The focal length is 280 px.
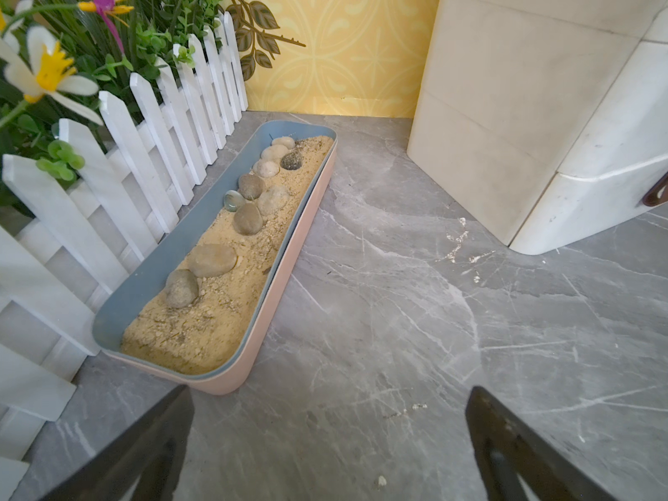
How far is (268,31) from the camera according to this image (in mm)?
392

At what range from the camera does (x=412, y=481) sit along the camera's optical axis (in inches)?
6.12

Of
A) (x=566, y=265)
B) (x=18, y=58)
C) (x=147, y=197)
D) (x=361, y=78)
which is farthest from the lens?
(x=361, y=78)

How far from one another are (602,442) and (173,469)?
0.23 m

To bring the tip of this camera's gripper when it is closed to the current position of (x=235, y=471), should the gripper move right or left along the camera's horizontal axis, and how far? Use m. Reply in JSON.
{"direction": "left", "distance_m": 0.052}

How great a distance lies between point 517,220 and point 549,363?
111 mm

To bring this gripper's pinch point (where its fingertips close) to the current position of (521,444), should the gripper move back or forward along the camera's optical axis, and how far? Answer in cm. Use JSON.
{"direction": "back", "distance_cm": 2.7}

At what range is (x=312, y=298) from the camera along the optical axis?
22.5 cm

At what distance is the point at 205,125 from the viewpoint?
0.32 meters

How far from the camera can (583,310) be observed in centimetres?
22.5

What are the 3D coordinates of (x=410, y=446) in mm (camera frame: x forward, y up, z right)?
(165, -105, 43)

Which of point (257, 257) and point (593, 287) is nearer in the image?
point (257, 257)

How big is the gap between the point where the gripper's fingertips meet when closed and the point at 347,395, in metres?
0.09

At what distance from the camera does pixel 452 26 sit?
25.3 centimetres

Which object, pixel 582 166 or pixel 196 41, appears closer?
pixel 582 166

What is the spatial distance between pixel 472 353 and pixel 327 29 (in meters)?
0.42

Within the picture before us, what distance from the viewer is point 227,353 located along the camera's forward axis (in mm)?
156

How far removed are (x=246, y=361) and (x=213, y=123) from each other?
0.29 m

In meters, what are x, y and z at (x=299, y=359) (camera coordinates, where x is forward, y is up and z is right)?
(0.194, -0.070, -0.025)

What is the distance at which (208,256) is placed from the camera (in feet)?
0.66

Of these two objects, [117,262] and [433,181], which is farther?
[433,181]

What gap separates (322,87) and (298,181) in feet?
0.83

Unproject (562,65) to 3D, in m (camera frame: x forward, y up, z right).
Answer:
(0.187, 0.115, 0.151)

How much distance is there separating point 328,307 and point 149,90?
219 mm

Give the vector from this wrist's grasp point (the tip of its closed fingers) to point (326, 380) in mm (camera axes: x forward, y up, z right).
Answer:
(90, -32, -2)

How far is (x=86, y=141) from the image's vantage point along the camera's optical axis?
16.8 centimetres

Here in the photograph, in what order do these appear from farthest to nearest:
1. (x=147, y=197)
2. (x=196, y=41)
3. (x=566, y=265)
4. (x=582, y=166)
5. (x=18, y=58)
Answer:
(x=196, y=41)
(x=566, y=265)
(x=147, y=197)
(x=582, y=166)
(x=18, y=58)
